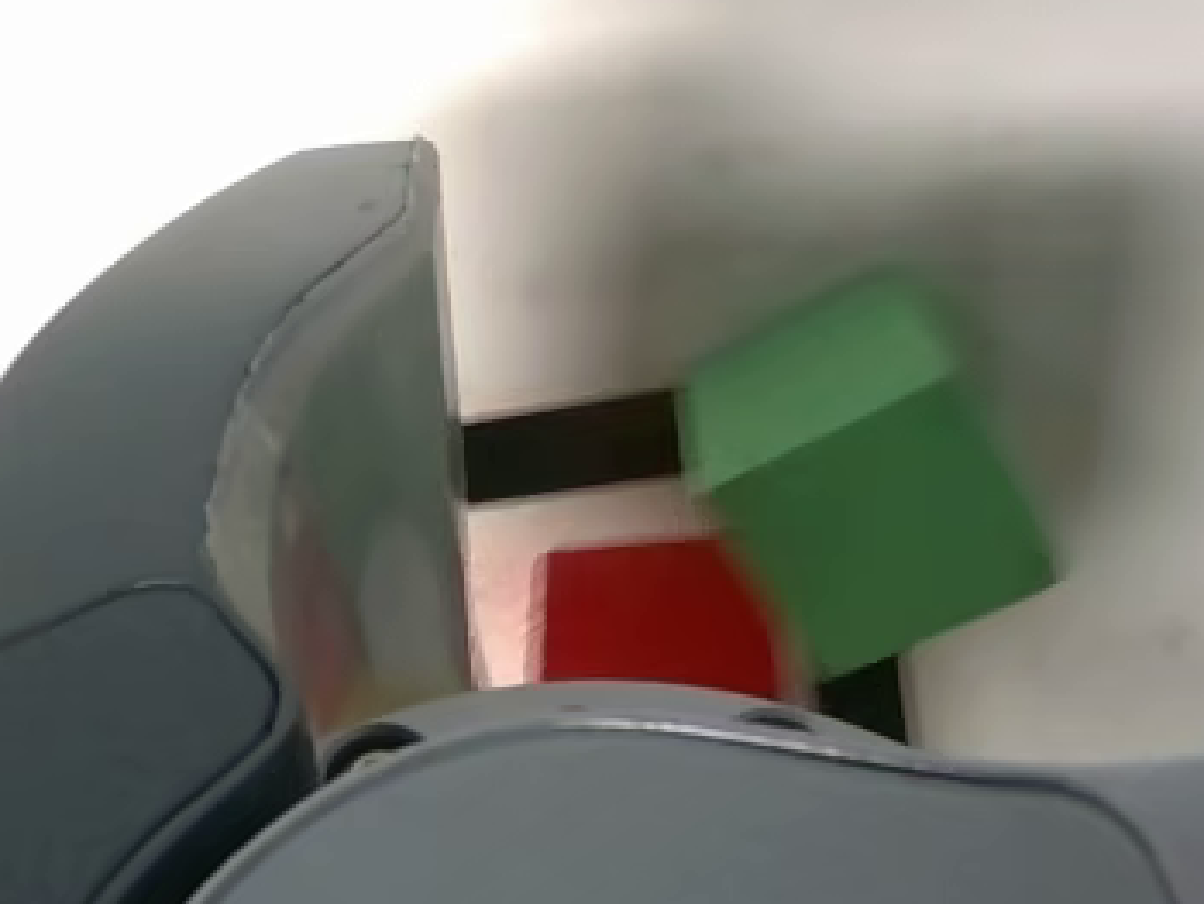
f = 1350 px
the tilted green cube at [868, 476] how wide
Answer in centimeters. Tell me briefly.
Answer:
Around 3.8 cm across.
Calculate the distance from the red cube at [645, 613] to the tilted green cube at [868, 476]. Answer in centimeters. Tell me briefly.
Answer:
Around 5.7 cm, point to point.
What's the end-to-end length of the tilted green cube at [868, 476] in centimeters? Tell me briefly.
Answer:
It's 5.4 cm long.
